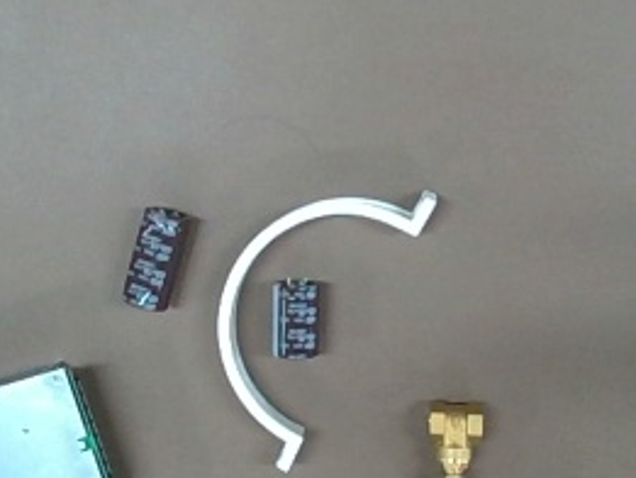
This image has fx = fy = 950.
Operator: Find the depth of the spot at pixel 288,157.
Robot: 607 mm.
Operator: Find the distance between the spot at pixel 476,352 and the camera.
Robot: 613 mm.
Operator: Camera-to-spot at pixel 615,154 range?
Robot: 593 mm.
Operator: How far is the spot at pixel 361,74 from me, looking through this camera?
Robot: 598 mm.
